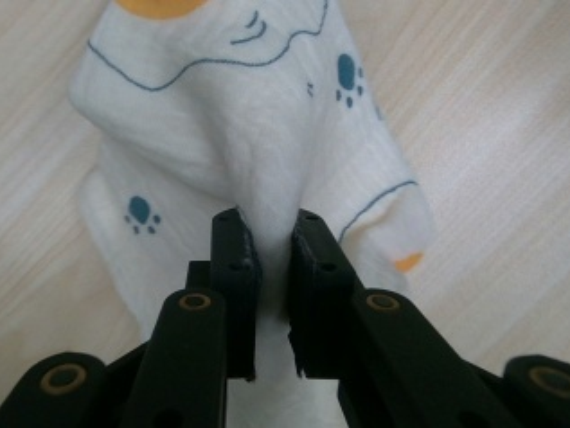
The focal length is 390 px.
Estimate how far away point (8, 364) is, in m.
0.170
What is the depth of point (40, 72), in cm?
15.6
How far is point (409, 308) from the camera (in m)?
0.071
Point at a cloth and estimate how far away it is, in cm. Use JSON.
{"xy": [225, 141], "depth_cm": 9.3}
